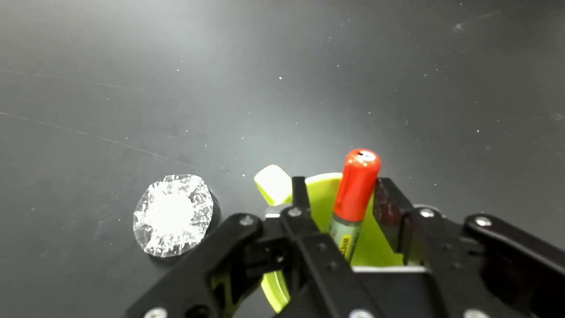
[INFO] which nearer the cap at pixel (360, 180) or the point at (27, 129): cap at pixel (360, 180)
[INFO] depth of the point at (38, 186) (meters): 0.326
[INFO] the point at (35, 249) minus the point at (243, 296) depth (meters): 0.180
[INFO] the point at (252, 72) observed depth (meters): 0.352
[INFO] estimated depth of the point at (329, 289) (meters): 0.077
